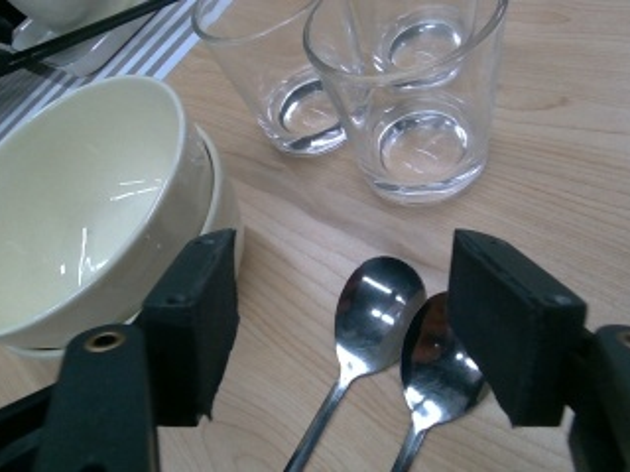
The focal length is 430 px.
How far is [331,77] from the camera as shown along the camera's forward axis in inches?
6.05

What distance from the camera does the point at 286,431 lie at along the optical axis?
7.01 inches

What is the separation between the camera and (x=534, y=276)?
0.08 m

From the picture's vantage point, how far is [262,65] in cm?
19.3

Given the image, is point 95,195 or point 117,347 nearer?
point 117,347

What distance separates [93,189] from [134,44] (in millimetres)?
230

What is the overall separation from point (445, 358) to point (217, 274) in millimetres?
102

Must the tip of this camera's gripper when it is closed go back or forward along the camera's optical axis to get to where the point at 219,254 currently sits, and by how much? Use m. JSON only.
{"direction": "back", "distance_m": 0.023}

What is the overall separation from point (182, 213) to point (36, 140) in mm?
105

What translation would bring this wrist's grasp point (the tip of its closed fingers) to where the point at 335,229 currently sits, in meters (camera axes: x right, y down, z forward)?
(0.004, -0.010, 0.107)

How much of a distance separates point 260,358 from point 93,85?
147 mm

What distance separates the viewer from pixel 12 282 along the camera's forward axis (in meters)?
0.19

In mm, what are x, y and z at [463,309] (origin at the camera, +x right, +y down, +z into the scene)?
(33, 16, 94)

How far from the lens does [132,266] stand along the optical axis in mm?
139

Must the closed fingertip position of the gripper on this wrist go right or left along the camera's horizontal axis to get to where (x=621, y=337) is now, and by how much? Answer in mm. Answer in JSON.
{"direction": "right", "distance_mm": 40}

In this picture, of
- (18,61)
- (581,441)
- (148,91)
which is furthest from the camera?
(18,61)

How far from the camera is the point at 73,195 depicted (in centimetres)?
21.4

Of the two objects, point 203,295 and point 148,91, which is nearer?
point 203,295

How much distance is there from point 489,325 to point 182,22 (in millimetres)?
390

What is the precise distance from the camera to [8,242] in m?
0.20

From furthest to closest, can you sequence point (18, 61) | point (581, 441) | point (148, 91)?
1. point (18, 61)
2. point (148, 91)
3. point (581, 441)

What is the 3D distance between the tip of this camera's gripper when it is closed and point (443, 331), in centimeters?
6.7

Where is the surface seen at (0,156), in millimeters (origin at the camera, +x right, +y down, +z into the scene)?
(-145, -37, 193)

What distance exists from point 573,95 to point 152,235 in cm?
20.9

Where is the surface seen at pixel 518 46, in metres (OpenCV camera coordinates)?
(0.115, -0.107, 0.241)

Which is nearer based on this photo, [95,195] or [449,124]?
[449,124]

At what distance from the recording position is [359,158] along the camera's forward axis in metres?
0.20
